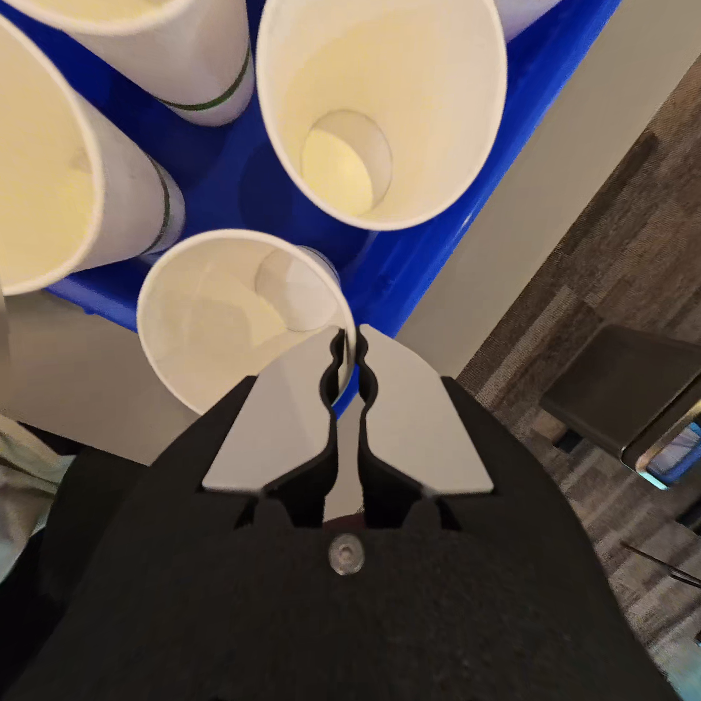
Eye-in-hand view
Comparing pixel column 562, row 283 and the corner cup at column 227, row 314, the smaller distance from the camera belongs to the corner cup at column 227, row 314.
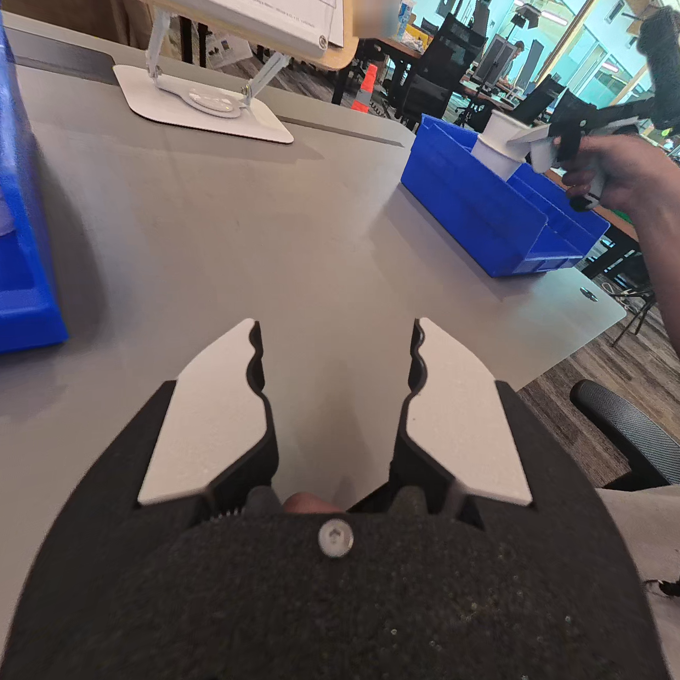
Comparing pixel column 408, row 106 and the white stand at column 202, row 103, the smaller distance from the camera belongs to the white stand at column 202, row 103.
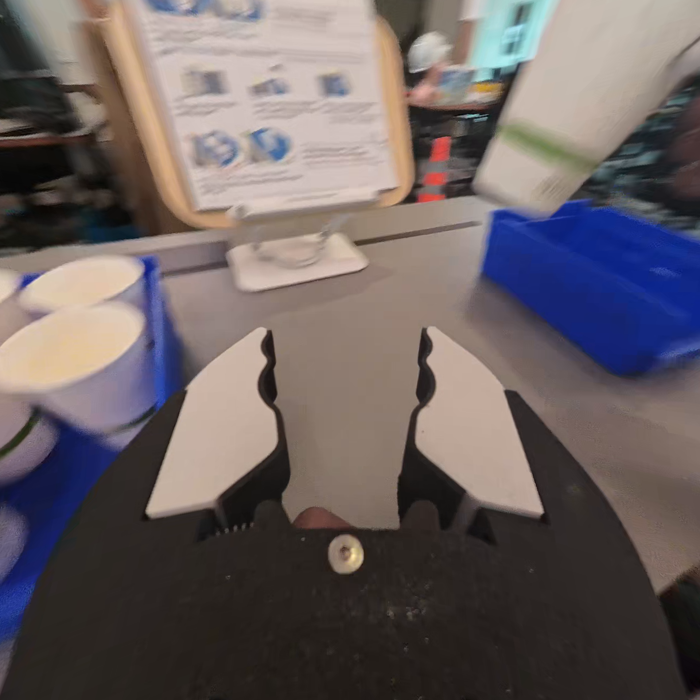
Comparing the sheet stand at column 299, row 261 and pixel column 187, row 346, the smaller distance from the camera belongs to pixel column 187, row 346.
